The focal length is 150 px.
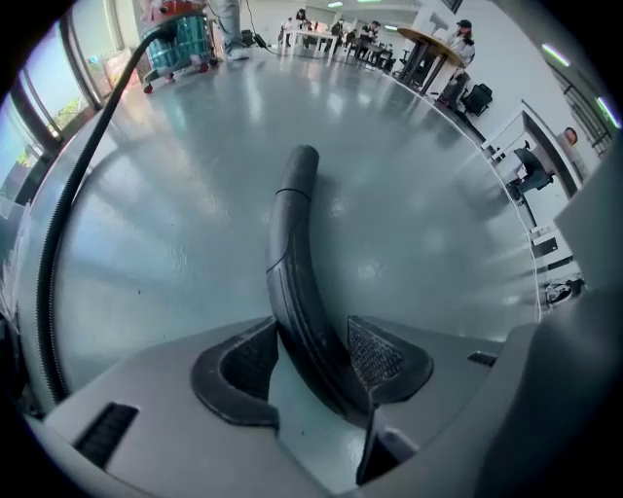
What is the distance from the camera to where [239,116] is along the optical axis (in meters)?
0.24

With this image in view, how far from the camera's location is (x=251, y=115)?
239 mm
